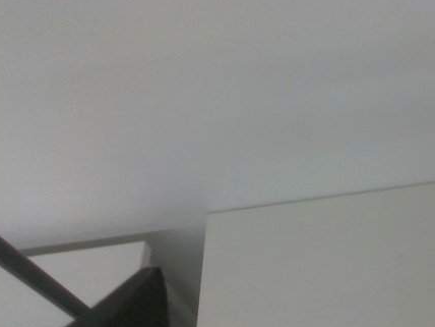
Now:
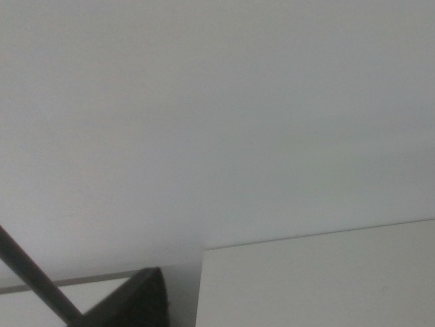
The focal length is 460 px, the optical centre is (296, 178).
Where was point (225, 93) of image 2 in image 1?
[220, 44]
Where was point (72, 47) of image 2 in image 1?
out of view
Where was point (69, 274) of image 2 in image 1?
[67, 238]
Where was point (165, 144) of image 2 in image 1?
[156, 103]
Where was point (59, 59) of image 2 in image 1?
[26, 8]
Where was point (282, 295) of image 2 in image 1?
[290, 263]
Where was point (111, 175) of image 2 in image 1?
[100, 138]
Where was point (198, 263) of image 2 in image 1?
[201, 226]
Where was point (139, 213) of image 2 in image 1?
[135, 177]
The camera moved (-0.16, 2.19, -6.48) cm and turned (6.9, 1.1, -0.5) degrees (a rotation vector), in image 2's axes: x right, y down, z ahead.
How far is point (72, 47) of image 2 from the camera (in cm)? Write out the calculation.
Match in image 1: out of view, so can't triangulate
Depth ≈ 51.6 cm
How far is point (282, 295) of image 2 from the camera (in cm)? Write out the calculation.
Match in image 1: (290, 263)
Lens distortion: small
Corrected for the turn = (290, 263) rotated by (-6.9, -1.1, 0.5) degrees = (280, 322)
Disparity in y = 322 - 295 = 27 px
Pixels from centre = 322 - 178 = 144 px
Depth = (focal length × move down - pixels from centre × move ahead) / disparity = (460 × 2.19 - 144 × (-6.48)) / 27 = (1007.4 - (-933.12)) / 27 = 1940.52 / 27 = 71.9 cm
